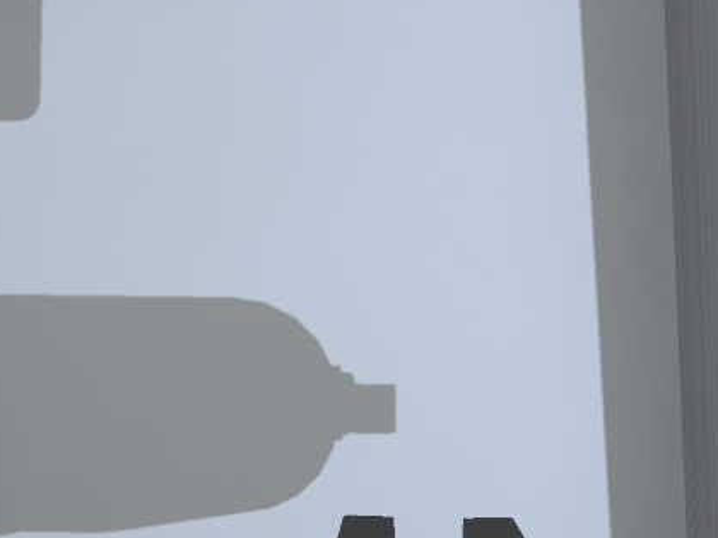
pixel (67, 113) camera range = 8.2 inches
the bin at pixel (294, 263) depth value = 8.3 inches
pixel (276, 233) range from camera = 8.3 inches
